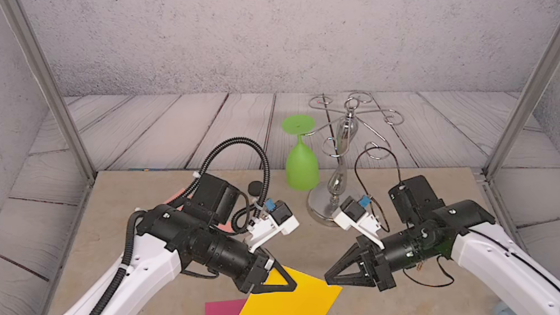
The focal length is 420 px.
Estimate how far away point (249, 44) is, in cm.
98.4
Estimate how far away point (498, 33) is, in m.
0.962
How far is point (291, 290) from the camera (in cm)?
68.9
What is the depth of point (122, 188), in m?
1.216
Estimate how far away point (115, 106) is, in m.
1.111
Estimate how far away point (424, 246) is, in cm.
62.1
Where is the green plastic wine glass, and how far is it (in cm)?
(302, 174), 101.6 cm
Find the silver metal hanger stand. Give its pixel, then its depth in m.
(358, 109), 0.925 m
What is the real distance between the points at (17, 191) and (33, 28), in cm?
36.4
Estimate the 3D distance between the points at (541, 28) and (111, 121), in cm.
106.5
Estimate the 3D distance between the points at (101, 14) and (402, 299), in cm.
92.4
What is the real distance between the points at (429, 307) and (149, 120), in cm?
84.1
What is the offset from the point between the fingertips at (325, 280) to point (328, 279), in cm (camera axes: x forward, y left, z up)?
-0.6, -0.4, 0.2
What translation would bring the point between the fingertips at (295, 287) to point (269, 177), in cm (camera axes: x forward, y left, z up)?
-4.9, 4.3, 17.6
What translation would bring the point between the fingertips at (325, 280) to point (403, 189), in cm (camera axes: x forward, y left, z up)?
-2.4, -12.2, 15.1
